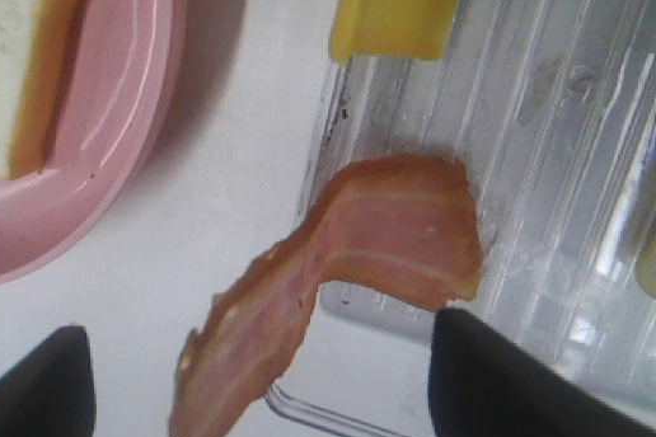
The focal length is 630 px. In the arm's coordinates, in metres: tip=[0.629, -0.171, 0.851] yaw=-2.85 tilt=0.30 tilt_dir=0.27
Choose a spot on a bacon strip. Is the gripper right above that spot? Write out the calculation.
Bacon strip: at (392, 226)
Where the gripper would land: (280, 299)
Gap right in the image ≈ 0.021 m
Gap up in the image ≈ -0.003 m
Image right, in the arm's axes = (cos(yaw), sin(yaw)) = (cos(-2.85), sin(-2.85)) = (-0.958, -0.287)
Image up, in the arm's axes = (-sin(yaw), cos(yaw)) = (0.287, -0.958)
Move = gap right · image right + gap up · image up = 0.021 · (-0.958, -0.287) + (-0.003) · (0.287, -0.958) = (-0.021, -0.003) m
New position = tip + move = (0.629, -0.171) + (-0.021, -0.003) = (0.608, -0.174) m
Length of the move = √((-0.021)² + (-0.003)²) = 0.021 m
Lined up (within 0.02 m)? 0.021 ≥ 0.02, so no
